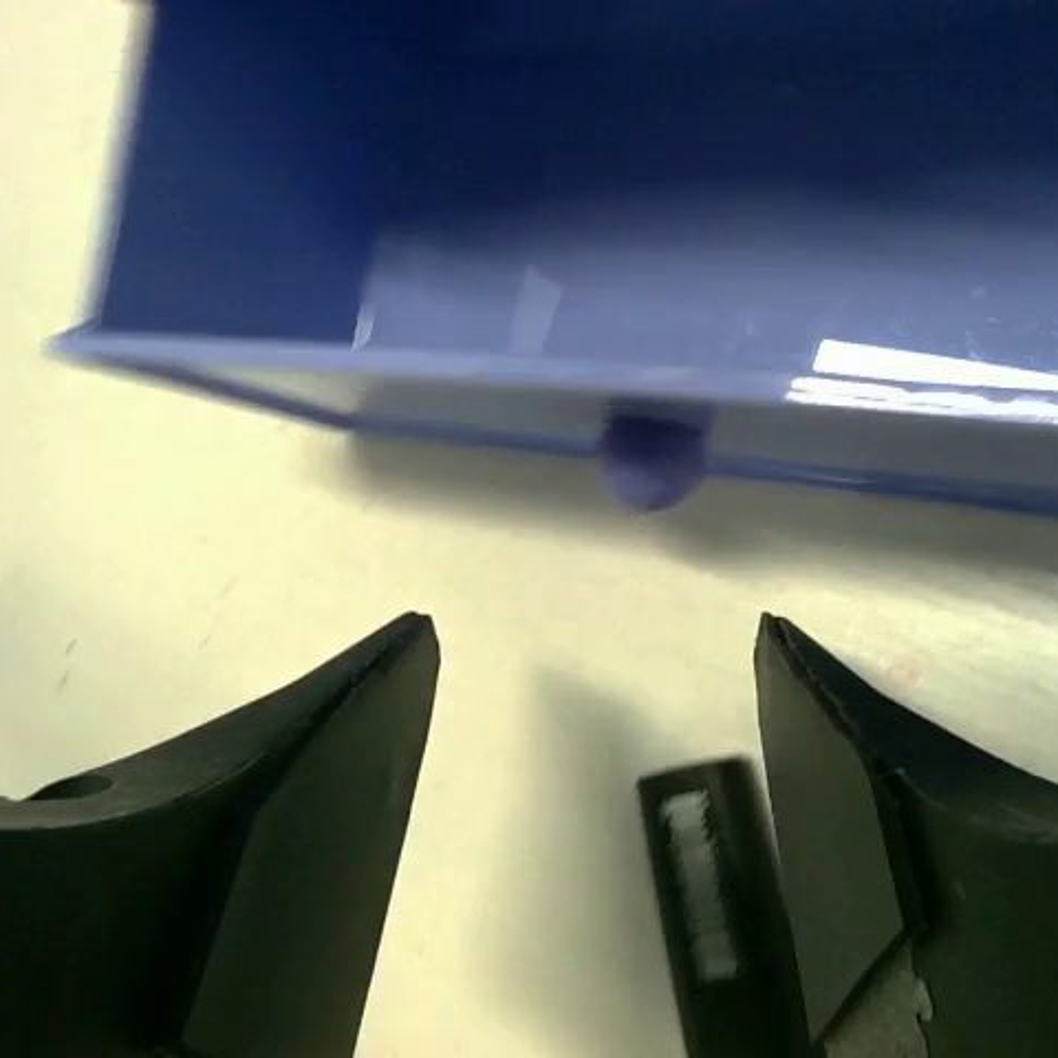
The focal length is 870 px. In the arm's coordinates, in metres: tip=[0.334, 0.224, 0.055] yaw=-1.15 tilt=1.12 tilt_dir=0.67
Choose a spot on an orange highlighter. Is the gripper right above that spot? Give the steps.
Orange highlighter: at (702, 900)
Spot straight below the gripper: (685, 649)
Offset right in the picture: about 0.008 m
Offset up in the picture: about -0.048 m
Picture right, in the arm's axes = (cos(yaw), sin(yaw)) = (cos(-1.15), sin(-1.15)) = (0.408, -0.913)
Picture up, in the arm's axes = (-sin(yaw), cos(yaw)) = (0.913, 0.408)
Move = offset right * picture right + offset up * picture up = 0.008 * (0.408, -0.913) + (-0.048) * (0.913, 0.408) = (-0.041, -0.027) m
Target = tip + move = (0.334, 0.224) + (-0.041, -0.027) = (0.293, 0.197) m
Length of the move = sqrt((-0.041)^2 + (-0.027)^2) = 0.049 m
Lined up (within 0.02 m)? 0.049 >= 0.02, so no
